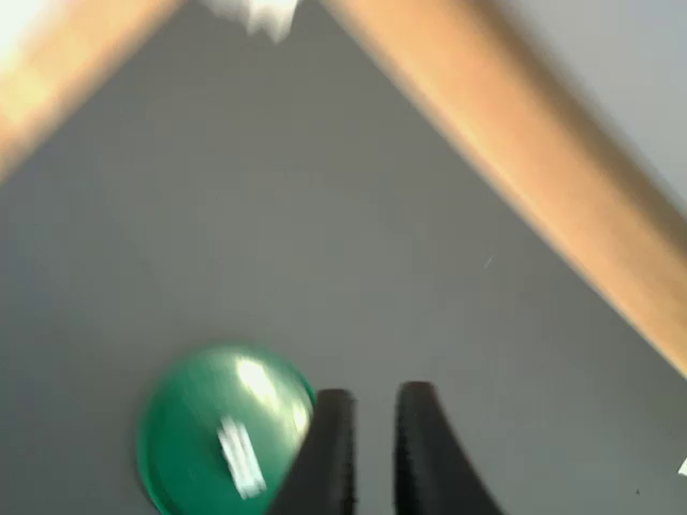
**Question:** Relative to the spot at (x=97, y=90), how far back does the spot at (x=575, y=285) sit?
**Answer:** 2.2 inches

**Question:** Pick the nearer of the spot at (x=659, y=462) and the spot at (x=268, y=465).
**Answer:** the spot at (x=268, y=465)

**Question:** I'd like the distance from the camera to the spot at (x=456, y=384).
**Answer:** 13.8 inches

**Question:** The spot at (x=257, y=279): less than 20 inches from camera? Yes or no?
**Answer:** yes

